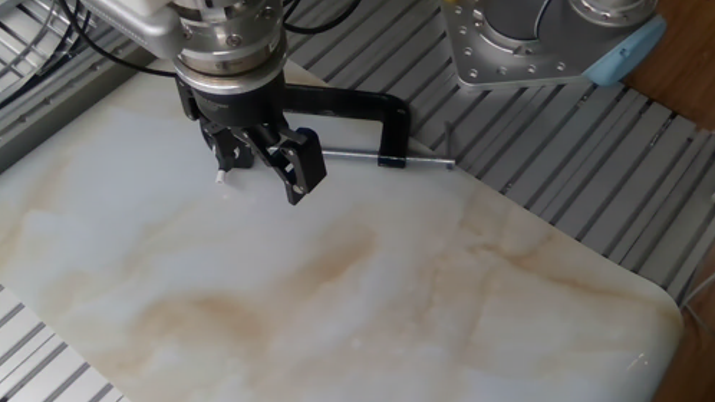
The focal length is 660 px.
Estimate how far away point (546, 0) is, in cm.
90.1
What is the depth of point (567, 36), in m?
0.89
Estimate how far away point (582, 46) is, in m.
0.88
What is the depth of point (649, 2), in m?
0.82
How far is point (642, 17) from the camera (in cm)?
82.9
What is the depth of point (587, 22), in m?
0.84
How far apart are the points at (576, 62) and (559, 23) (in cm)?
5.8
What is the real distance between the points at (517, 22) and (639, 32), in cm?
18.5
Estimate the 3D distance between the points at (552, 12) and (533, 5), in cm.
3.1
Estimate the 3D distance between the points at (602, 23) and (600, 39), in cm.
2.7
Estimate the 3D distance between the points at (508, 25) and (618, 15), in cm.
19.1
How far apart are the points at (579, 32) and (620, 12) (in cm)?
6.2
